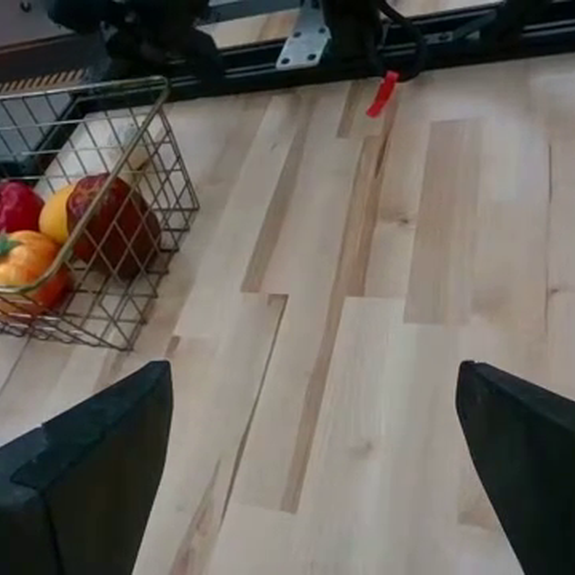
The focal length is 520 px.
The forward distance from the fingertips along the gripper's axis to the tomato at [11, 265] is 30.7 centimetres.
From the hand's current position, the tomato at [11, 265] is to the left.
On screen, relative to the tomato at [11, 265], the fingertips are lower.
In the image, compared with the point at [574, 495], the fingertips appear higher.
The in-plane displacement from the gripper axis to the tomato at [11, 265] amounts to 22.3 centimetres left and 6.9 centimetres down.
